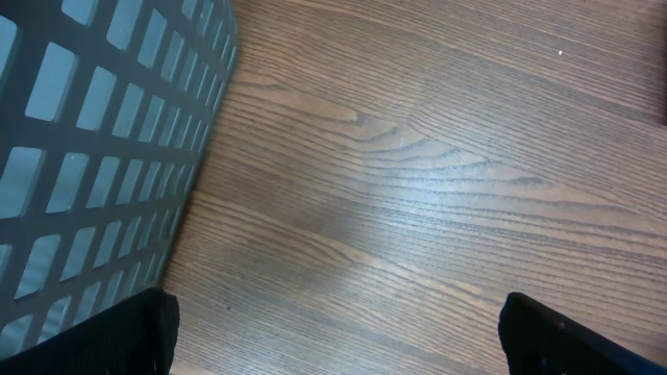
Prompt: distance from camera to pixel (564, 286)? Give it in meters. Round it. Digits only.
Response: 0.32

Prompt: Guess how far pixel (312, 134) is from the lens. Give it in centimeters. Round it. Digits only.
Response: 32

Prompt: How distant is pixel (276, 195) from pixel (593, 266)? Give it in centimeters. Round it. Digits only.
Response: 31

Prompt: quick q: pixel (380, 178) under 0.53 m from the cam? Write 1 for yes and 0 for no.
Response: 1

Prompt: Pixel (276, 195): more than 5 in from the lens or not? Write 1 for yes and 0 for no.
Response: 1

